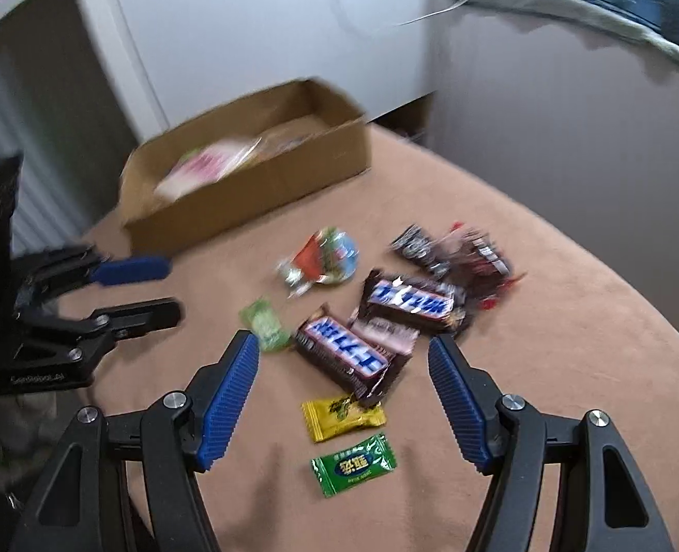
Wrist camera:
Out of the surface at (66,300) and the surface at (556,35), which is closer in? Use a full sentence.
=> Of the two, the surface at (66,300) and the surface at (556,35), the one nearest the camera is the surface at (66,300).
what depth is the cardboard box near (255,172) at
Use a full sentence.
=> In camera coordinates, the cardboard box near (255,172) has a depth of 272 millimeters.
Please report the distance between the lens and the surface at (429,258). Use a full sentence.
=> From where the picture was taken, the surface at (429,258) is about 252 millimeters away.
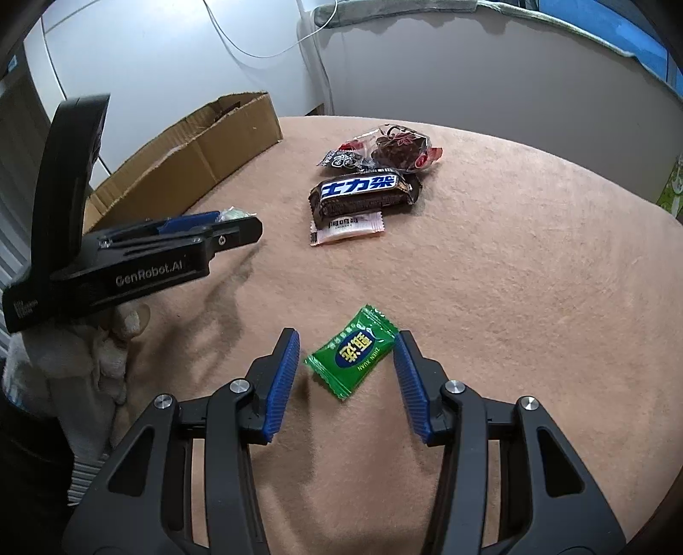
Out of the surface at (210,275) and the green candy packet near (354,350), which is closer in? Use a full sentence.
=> Of the two, the surface at (210,275) and the green candy packet near (354,350), the one nearest the camera is the green candy packet near (354,350).
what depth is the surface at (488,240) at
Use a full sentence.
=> In camera coordinates, the surface at (488,240) has a depth of 159 millimeters.
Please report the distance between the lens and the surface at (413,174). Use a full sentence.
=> From where the picture was taken, the surface at (413,174) is about 196 millimeters away.
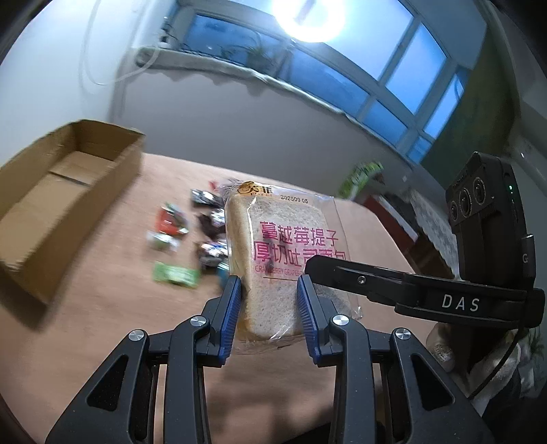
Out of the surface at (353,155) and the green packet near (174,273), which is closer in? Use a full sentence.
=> Of the two, the surface at (353,155) and the green packet near (174,273), the one nearest the camera is the green packet near (174,273).
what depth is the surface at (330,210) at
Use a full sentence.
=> In camera coordinates, the surface at (330,210) has a depth of 166 millimeters.
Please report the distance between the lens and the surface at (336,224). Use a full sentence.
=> From where the picture was taken, the surface at (336,224) is about 160 millimeters away.
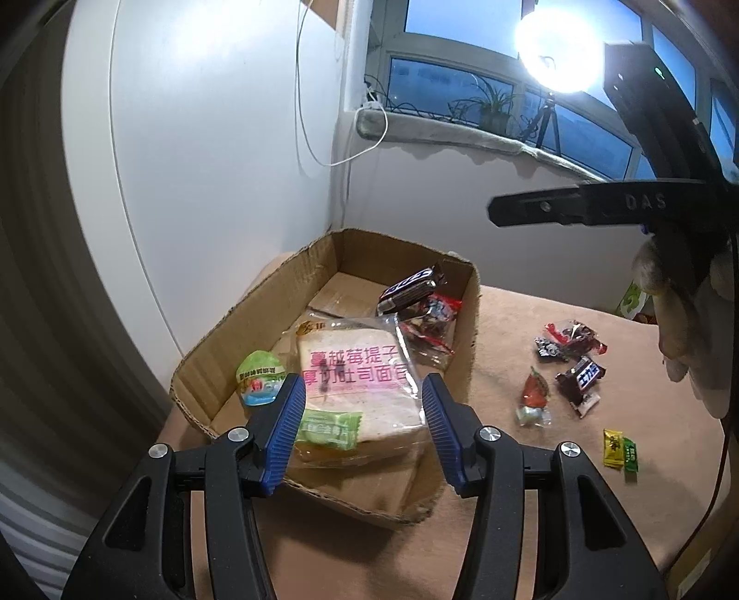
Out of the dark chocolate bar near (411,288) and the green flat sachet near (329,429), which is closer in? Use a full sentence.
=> Of the two, the dark chocolate bar near (411,288) and the green flat sachet near (329,429), the one nearest the camera is the green flat sachet.
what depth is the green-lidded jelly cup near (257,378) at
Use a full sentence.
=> In camera coordinates, the green-lidded jelly cup near (257,378) has a depth of 210 millimeters.
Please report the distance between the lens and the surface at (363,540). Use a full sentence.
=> From where the picture was taken, the surface at (363,540) is about 147 millimeters away.
